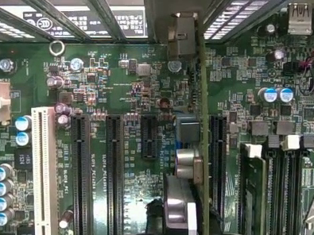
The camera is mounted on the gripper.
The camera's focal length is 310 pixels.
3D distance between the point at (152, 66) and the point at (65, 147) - 71 mm
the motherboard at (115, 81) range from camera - 188 mm
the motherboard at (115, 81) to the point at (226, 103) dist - 68 mm
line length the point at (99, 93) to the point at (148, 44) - 41 mm
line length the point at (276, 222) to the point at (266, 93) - 82 mm
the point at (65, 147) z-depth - 189 mm
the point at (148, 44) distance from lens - 186 mm
